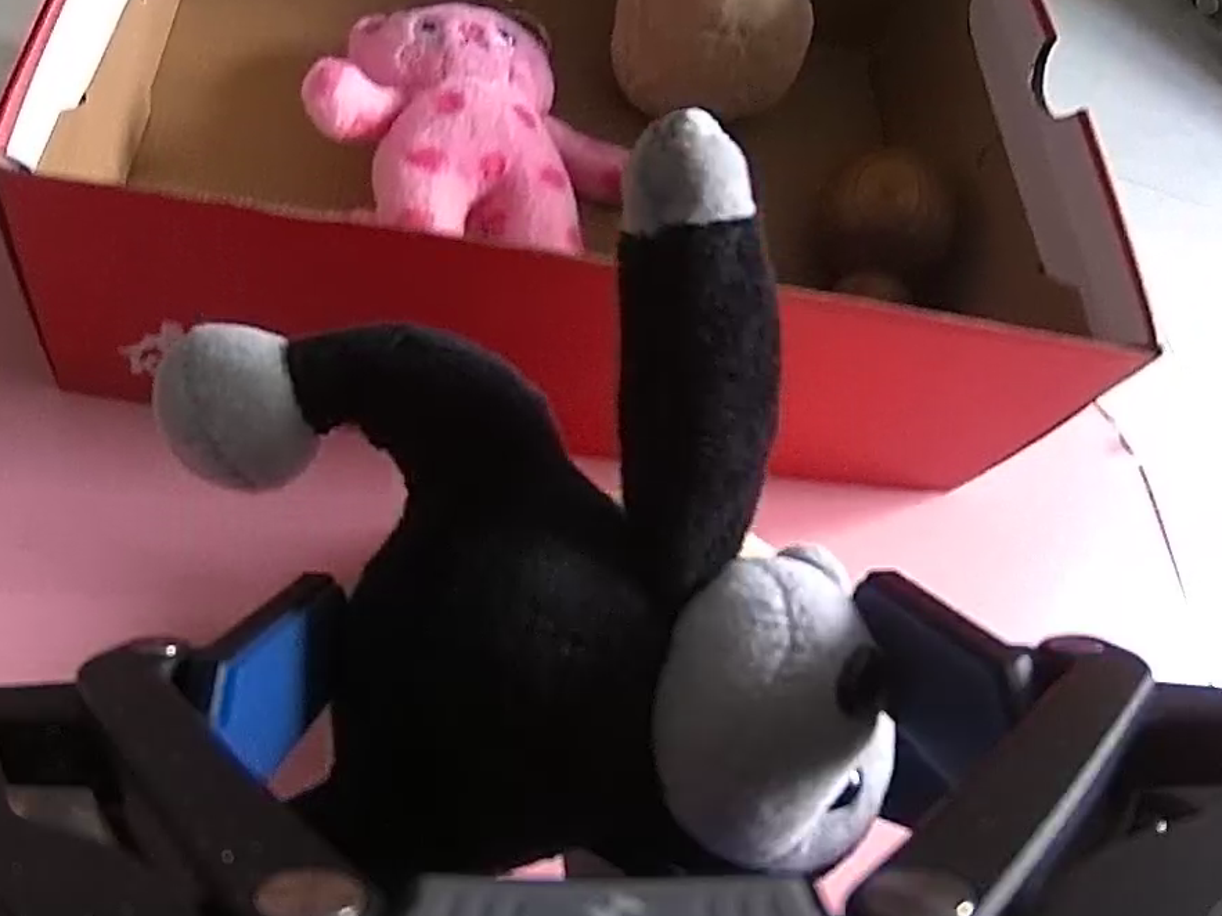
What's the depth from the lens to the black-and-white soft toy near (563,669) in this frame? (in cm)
Its depth is about 12 cm.
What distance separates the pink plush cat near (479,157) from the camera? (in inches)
13 in.
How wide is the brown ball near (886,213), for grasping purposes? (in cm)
That'd be about 5 cm.
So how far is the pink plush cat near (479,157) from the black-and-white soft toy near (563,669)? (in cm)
roughly 23 cm
